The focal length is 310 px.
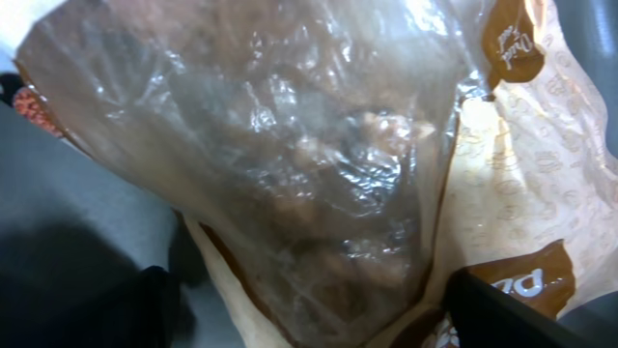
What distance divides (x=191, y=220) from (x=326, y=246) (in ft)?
0.132

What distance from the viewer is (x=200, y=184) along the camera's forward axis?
8.2cm

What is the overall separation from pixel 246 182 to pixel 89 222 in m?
0.052

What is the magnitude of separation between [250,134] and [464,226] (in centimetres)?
6.7

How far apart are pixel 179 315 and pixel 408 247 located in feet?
0.251

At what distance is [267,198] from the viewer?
83mm

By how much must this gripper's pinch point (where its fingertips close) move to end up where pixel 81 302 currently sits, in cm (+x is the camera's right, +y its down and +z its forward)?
(-7.1, 0.6, 0.2)

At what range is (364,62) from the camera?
89 millimetres

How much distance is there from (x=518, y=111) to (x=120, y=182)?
11.7 cm

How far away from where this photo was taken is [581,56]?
0.323 ft

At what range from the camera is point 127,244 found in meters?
0.096

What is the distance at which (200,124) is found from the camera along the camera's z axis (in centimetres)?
8.1

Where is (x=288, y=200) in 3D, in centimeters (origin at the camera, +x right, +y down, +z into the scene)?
(-0.6, 0.7, 8.3)

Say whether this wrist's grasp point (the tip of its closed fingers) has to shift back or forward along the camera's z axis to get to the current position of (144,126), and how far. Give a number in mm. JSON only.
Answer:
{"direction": "back", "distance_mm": 17}

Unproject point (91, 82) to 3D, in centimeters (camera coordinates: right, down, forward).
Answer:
(-5.3, -2.2, 7.5)

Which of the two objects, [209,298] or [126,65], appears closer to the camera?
[126,65]

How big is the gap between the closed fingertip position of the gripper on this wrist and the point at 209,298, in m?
0.033

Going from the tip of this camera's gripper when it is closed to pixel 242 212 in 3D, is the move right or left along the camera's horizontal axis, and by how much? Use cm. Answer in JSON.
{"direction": "left", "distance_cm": 1.7}

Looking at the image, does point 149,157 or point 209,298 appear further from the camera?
point 209,298

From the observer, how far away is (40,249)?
0.303 ft

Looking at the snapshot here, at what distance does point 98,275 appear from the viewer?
96mm

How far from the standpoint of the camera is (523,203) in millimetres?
91

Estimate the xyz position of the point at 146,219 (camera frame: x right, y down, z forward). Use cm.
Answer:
(-5.0, 1.4, 9.5)
